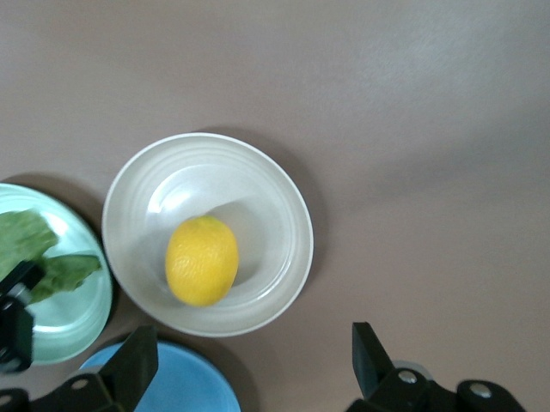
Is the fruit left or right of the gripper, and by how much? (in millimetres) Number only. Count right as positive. -48
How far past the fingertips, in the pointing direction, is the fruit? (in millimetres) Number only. 107
